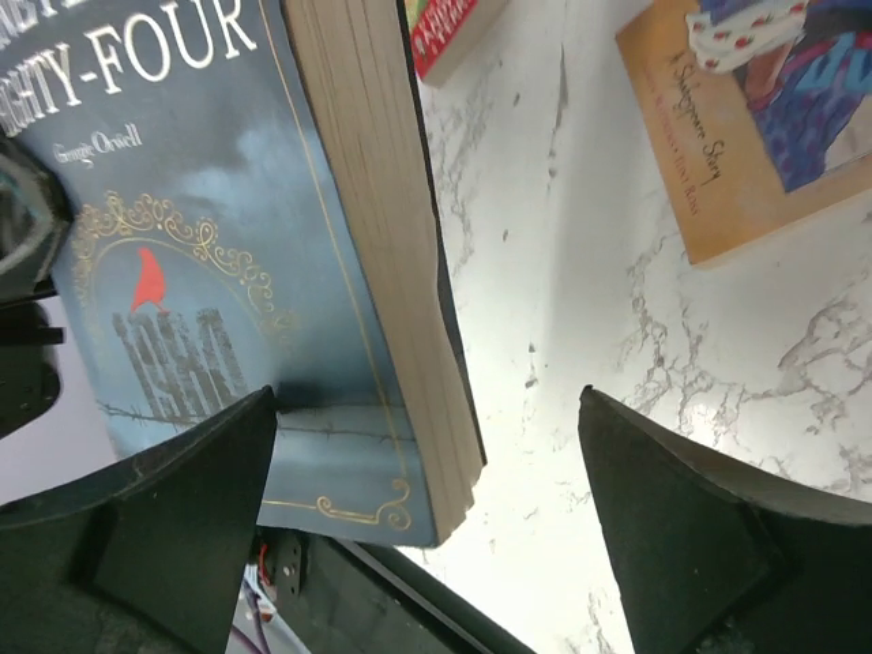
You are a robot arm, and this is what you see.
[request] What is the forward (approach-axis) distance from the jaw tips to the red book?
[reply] 0.272 m.
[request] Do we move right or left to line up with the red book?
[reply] Right.
